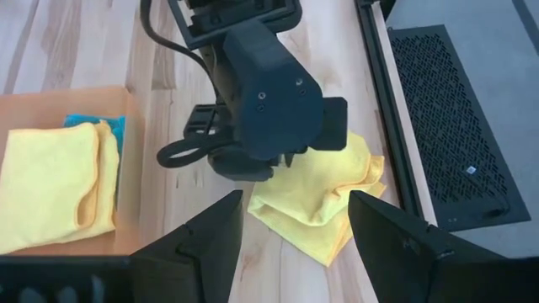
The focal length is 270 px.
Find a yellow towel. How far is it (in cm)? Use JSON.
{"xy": [298, 203], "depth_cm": 35.1}
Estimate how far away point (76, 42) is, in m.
0.47
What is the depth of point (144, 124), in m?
0.41
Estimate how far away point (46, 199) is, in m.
0.33
